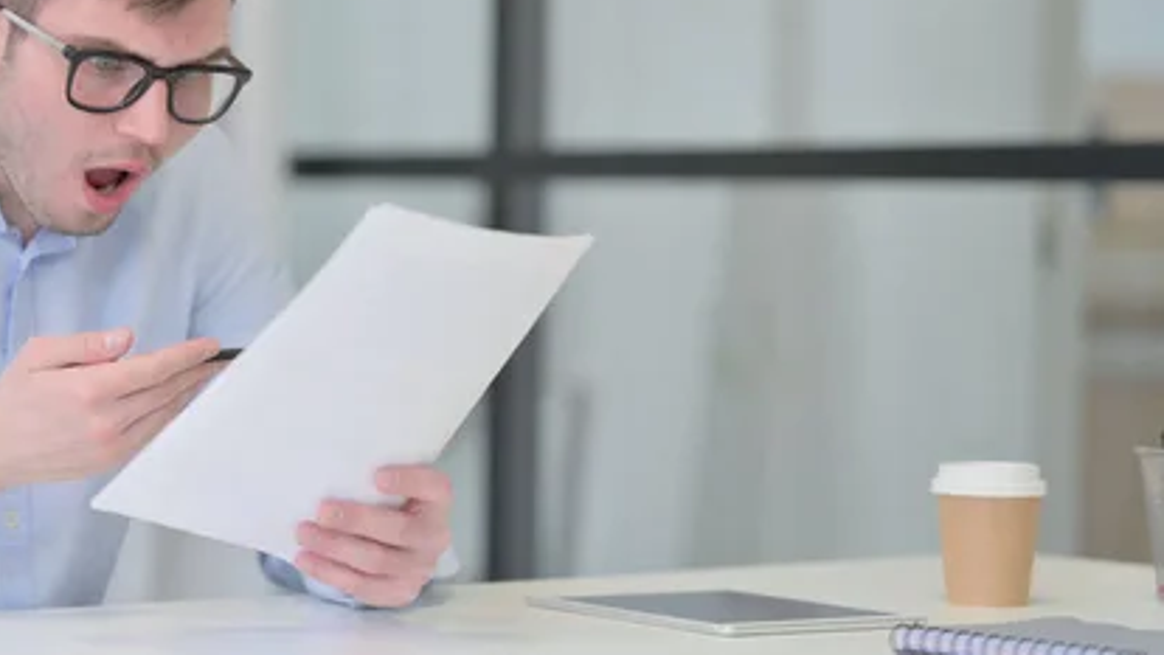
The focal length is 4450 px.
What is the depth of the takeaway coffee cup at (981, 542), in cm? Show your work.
Endpoints: (988, 460), (988, 606)
Real span ≈ 10.4 cm
Span in pixels = 606 − 460 = 146 px
Distance from the camera = focal length × real span ÷ span in pixels = 4450 × 10.4 ÷ 146 = 317.0 cm
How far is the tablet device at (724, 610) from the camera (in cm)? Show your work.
Endpoints: (532, 600), (918, 619)
Real span ≈ 26.4 cm
Span in pixels = √((918 − 532)² + (619 − 600)²) = 386 px
Distance from the camera = focal length × real span ÷ span in pixels = 4450 × 26.4 ÷ 386 = 304.4 cm
